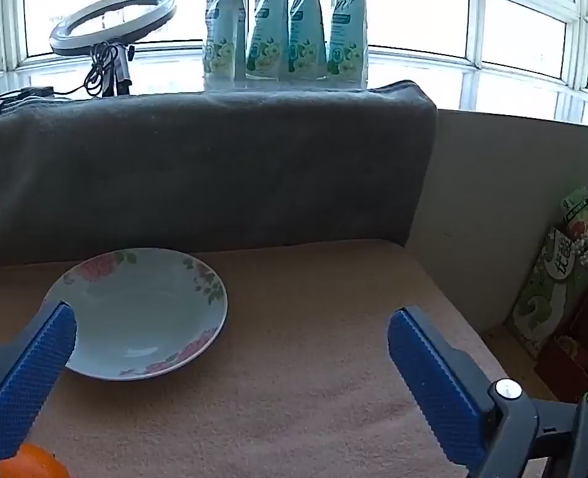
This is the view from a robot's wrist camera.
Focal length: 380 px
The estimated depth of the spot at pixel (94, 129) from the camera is 31.2 centimeters.
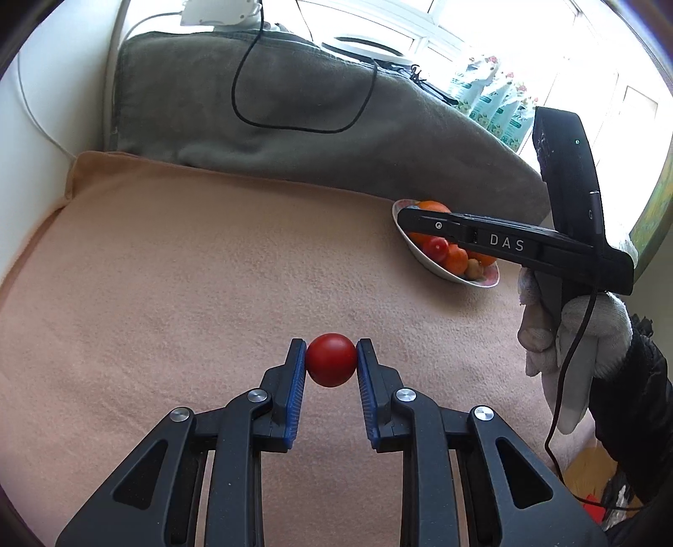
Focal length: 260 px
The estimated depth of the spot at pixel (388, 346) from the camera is 20.3 centimeters.
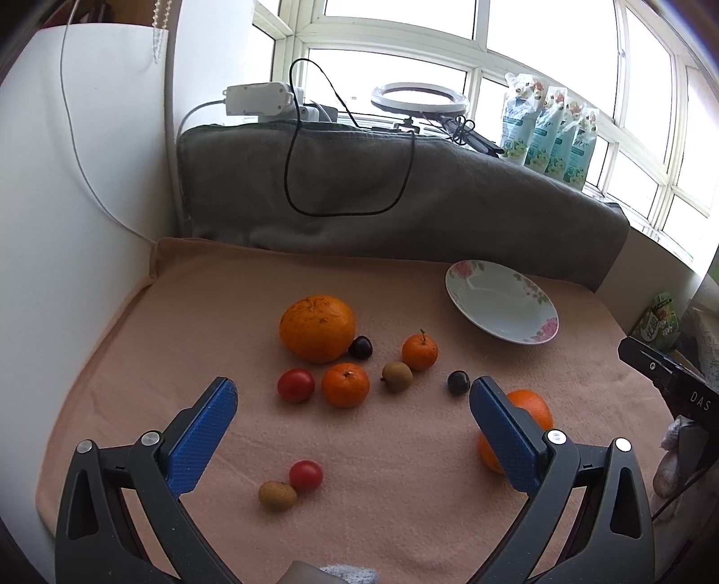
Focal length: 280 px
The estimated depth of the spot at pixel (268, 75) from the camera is 71.8 centimeters.
